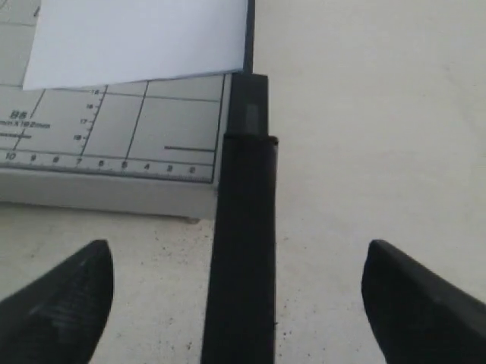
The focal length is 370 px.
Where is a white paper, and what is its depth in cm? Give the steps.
Location: (92, 42)
Edges: (33, 44), (244, 44)
Size in the image = 244 - 33 = 211 px
Physical size ≈ 11.8 cm
Distance from the camera = focal length × physical size / size in the image = 370 × 11.8 / 211 = 20.7 cm
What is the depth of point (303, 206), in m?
0.201
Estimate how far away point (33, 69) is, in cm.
20.0
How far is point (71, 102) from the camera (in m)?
0.187
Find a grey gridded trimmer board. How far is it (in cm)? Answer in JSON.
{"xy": [129, 147], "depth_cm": 17.3}
